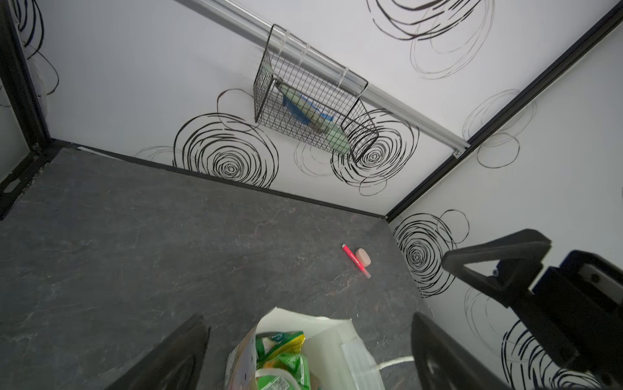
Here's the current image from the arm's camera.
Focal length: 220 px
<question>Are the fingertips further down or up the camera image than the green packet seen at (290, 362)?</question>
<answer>Up.</answer>
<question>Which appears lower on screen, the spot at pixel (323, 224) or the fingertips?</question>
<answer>The fingertips.</answer>
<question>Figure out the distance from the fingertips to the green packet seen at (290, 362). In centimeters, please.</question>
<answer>26 cm.</answer>
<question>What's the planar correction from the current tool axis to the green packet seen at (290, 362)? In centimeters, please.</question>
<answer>3 cm to the left, then 24 cm down.</answer>
